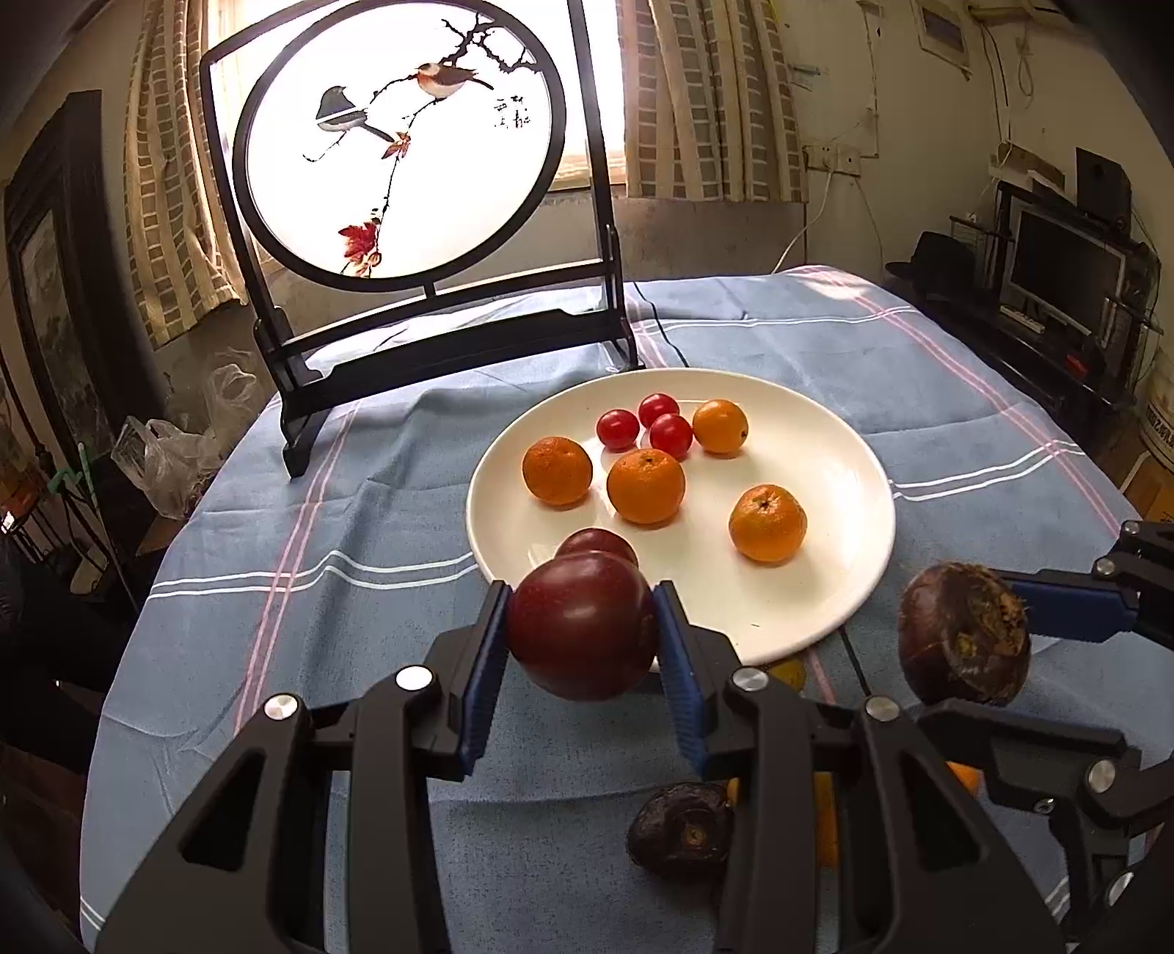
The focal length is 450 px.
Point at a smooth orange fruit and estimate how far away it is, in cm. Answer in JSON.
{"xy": [646, 481], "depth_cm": 24.8}
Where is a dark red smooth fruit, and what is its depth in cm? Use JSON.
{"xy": [580, 621], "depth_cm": 9.5}
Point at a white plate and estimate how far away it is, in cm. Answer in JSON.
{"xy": [772, 610], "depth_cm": 20.8}
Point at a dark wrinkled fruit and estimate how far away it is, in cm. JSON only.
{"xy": [679, 836], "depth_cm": 12.5}
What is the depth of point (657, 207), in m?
0.945
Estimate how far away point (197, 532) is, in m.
0.306
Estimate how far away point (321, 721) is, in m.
0.067
